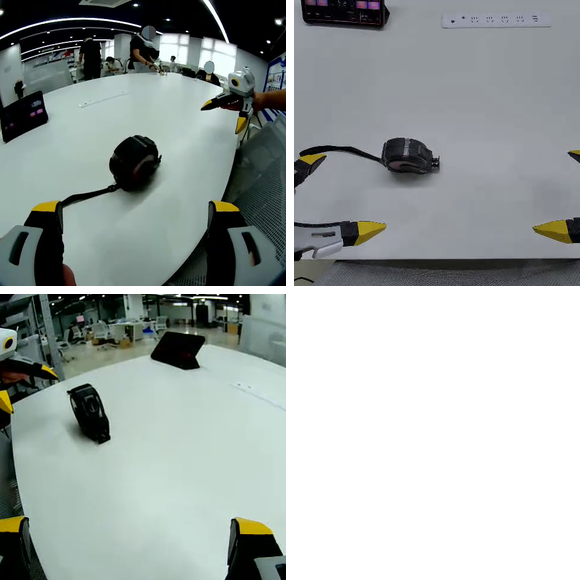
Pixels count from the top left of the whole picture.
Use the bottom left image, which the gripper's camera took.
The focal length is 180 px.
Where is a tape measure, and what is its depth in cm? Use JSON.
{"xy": [89, 410], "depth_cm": 29.3}
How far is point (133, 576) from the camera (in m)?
0.14
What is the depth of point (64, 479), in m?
0.25
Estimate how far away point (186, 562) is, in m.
0.14
